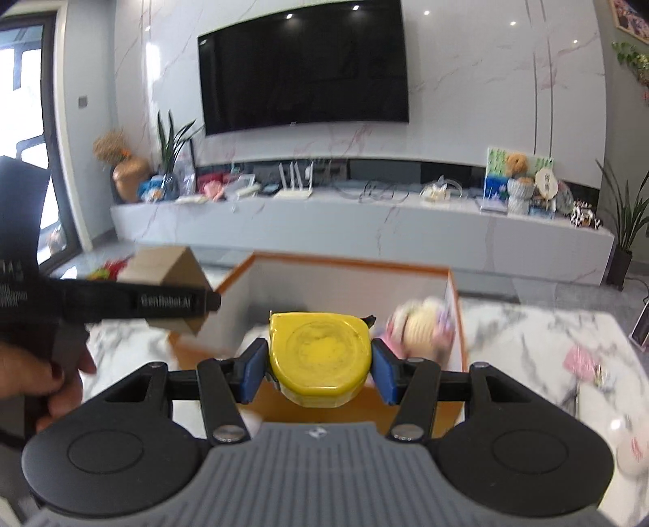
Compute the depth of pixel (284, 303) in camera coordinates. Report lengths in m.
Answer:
0.485 meters
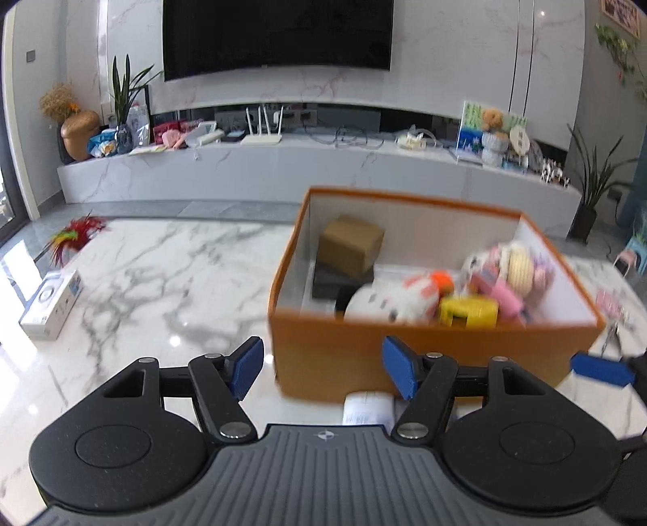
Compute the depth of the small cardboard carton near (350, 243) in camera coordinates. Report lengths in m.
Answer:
0.322 meters
